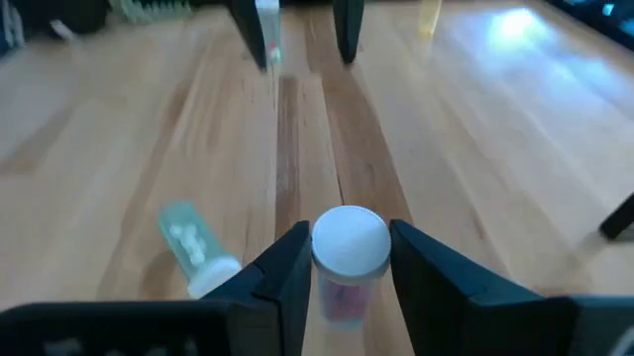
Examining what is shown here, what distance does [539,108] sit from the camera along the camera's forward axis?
0.294 meters

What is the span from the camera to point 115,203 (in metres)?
0.215

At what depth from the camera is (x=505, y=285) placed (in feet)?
0.207

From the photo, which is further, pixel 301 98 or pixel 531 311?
pixel 301 98

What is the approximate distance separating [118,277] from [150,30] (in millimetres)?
368

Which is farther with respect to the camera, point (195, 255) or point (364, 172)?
point (364, 172)

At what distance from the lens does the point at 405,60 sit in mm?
359

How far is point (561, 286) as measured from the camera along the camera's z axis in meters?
0.173

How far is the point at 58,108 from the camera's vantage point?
0.294 m

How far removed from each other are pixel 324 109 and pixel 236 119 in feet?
0.260

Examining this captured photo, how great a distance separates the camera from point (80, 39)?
15.83 inches

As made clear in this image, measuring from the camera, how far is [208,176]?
0.762ft

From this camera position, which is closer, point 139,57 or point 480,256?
point 480,256

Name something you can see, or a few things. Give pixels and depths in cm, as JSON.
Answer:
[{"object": "white cap", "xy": [349, 242], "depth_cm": 10.0}]

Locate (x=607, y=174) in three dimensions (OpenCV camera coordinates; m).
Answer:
(0.209, -0.003, 0.233)

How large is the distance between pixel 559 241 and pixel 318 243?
0.173 m

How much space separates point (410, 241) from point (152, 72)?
353 millimetres

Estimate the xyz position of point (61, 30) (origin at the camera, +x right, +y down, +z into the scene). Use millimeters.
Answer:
(-317, -180, 384)
